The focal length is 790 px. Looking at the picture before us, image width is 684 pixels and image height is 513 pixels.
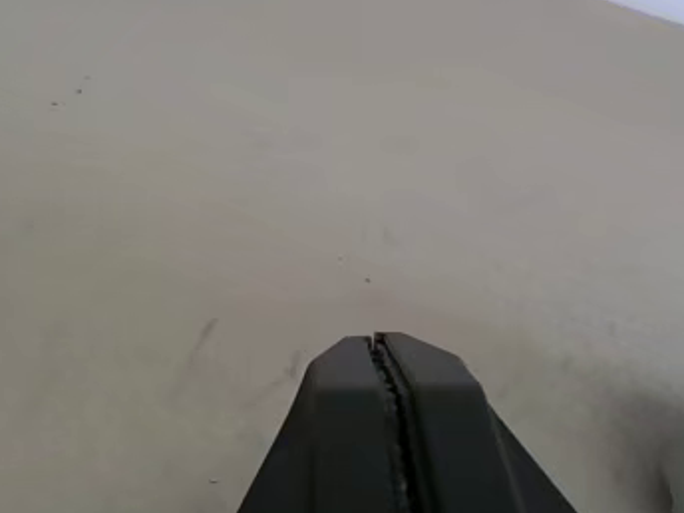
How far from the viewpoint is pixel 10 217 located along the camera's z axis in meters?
0.177

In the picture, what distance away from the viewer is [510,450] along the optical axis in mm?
72

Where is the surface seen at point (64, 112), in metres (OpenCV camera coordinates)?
(-0.081, -0.042, 0.225)

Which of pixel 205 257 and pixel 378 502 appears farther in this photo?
pixel 205 257

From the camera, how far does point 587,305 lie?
232 mm

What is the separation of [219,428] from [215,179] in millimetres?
94

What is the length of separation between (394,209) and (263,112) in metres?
0.063

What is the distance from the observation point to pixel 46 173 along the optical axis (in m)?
0.196

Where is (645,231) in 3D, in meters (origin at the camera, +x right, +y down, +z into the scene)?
(0.110, -0.009, 0.291)

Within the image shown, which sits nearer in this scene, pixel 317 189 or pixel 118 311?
pixel 118 311

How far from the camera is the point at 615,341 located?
0.222 m

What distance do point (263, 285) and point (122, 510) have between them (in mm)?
75

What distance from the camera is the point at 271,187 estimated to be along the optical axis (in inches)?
9.06

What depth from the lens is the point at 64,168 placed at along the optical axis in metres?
0.202

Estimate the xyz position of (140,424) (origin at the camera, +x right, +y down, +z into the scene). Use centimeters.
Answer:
(-3.7, 3.1, 14.2)

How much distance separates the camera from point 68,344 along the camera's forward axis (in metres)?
0.151

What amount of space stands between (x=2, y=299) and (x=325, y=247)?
8.8cm

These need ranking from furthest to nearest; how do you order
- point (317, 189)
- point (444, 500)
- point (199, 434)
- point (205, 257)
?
point (317, 189)
point (205, 257)
point (199, 434)
point (444, 500)

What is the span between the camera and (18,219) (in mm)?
177

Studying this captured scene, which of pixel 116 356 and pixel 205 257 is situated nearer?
pixel 116 356

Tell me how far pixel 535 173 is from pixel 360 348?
0.228m

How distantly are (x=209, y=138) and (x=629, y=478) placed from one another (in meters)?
0.152

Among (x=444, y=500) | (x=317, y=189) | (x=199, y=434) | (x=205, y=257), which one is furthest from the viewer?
(x=317, y=189)
